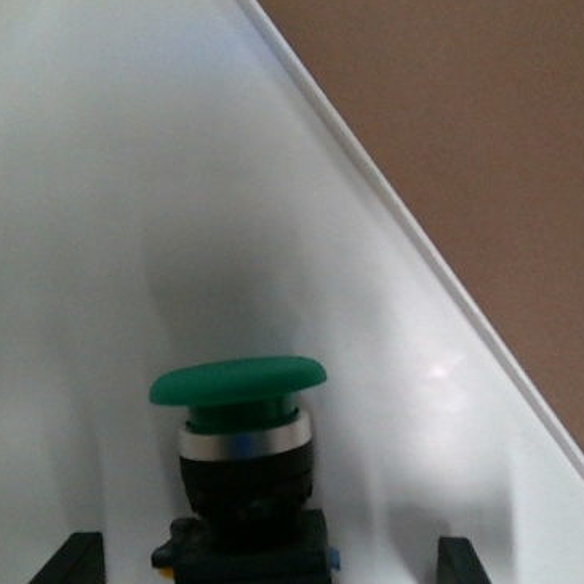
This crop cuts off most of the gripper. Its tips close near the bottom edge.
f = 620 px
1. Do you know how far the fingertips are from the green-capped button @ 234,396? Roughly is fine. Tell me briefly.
The gap is 6 centimetres.
